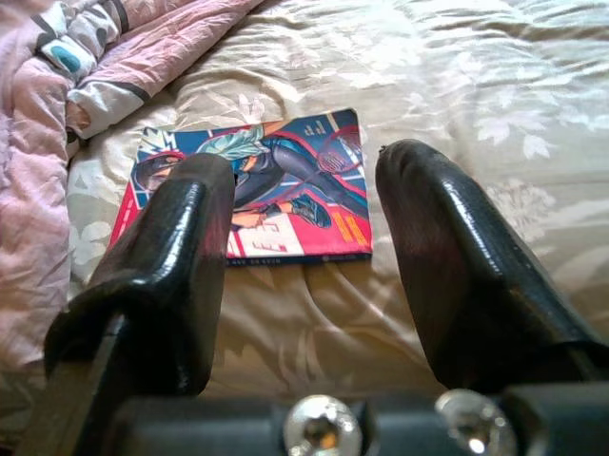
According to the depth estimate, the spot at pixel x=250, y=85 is 43.6cm from the camera.
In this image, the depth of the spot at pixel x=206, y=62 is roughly 47.3cm.
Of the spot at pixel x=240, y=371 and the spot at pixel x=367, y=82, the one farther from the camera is the spot at pixel x=367, y=82.
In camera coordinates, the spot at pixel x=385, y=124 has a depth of 37.7cm.
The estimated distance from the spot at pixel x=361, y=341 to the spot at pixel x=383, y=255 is 6.6cm.
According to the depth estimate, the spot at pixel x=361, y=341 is 27.6cm from the camera.
